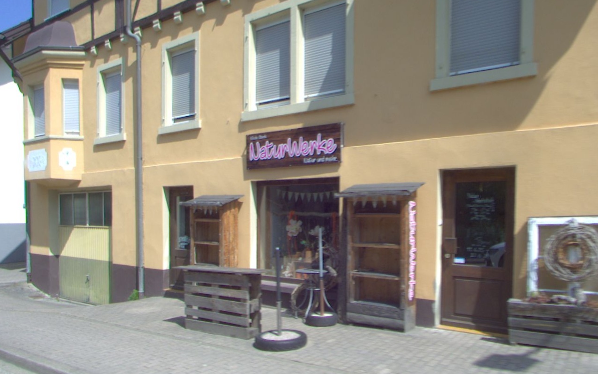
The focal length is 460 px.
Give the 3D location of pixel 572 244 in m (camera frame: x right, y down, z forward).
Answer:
(3.03, 0.61, 4.99)

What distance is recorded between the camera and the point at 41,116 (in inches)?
493

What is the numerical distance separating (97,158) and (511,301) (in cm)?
993

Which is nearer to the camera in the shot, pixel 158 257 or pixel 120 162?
pixel 158 257

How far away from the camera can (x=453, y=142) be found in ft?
19.9

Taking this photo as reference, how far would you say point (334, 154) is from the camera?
7.10 meters

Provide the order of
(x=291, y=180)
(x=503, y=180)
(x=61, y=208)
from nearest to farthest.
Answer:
(x=503, y=180)
(x=291, y=180)
(x=61, y=208)

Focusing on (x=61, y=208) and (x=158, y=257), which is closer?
(x=158, y=257)

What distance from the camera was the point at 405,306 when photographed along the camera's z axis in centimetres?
585

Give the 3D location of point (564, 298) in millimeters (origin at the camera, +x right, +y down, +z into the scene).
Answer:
(2902, 1169, 4866)

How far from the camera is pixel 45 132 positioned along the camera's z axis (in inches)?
487

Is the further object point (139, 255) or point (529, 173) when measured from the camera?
point (139, 255)

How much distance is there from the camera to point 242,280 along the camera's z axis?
5.77 meters

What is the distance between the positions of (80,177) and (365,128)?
818cm

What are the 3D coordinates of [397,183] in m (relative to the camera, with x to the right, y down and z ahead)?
(1.39, -0.05, 6.50)

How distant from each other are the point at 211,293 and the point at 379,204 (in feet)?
8.66

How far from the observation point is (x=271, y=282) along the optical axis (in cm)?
794

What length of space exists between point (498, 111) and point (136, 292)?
26.4 feet

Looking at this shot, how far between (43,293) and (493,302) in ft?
39.0

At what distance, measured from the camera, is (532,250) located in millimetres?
5294

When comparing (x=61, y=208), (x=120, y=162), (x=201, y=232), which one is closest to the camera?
(x=201, y=232)

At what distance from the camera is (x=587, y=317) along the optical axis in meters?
4.68

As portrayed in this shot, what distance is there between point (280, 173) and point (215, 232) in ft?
5.97
